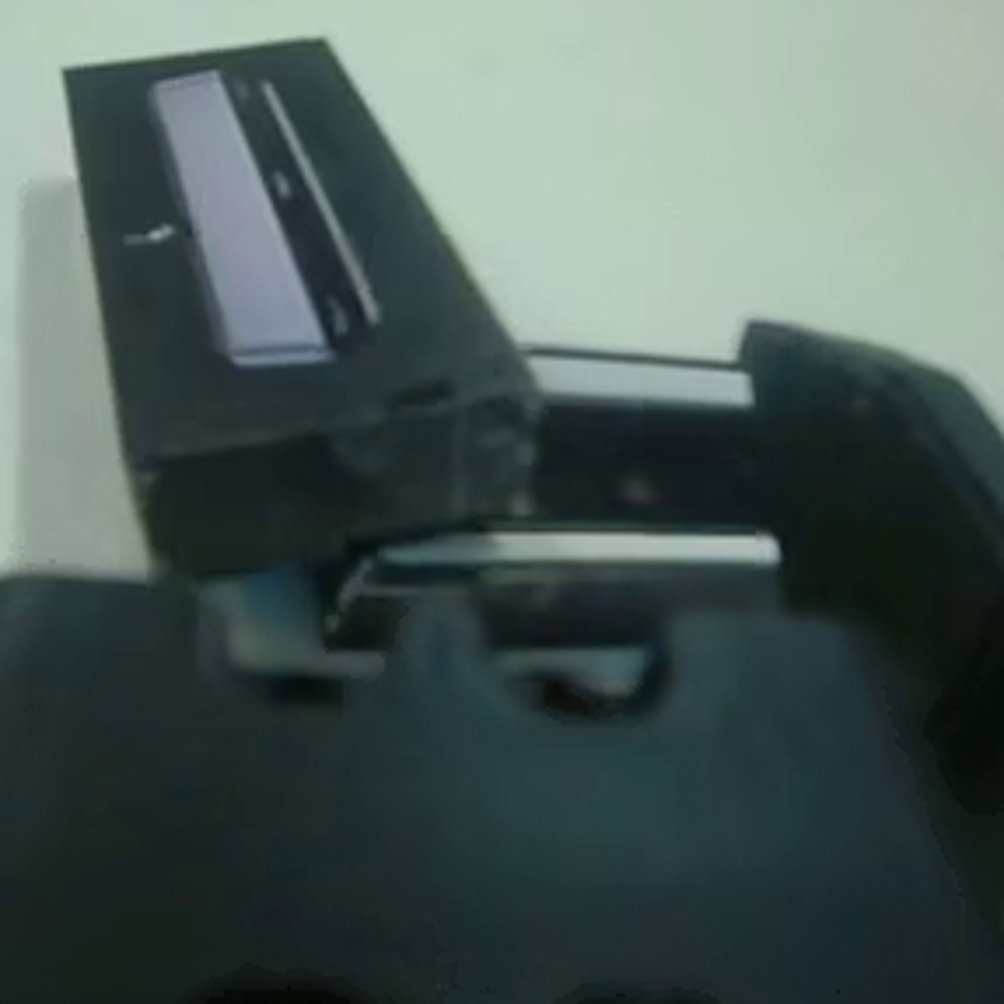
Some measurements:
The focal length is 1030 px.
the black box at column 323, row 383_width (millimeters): 53
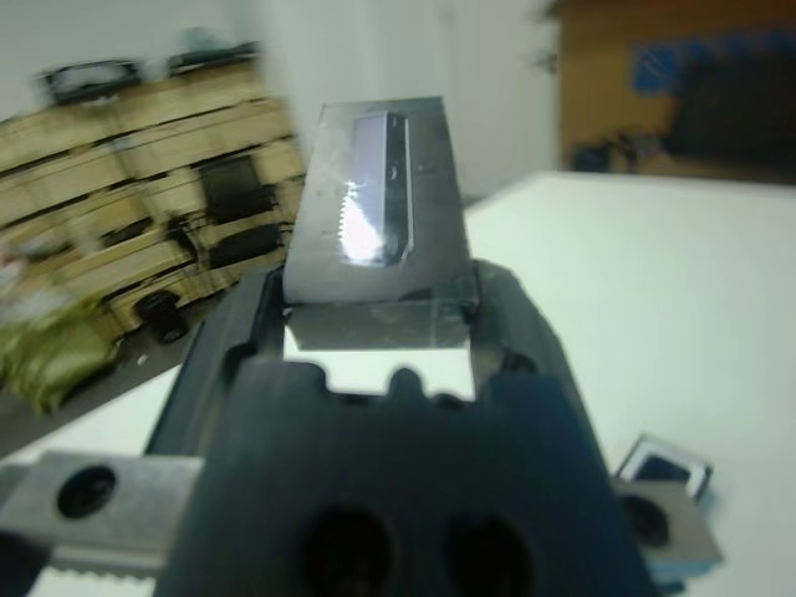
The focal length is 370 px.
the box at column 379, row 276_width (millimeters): 52
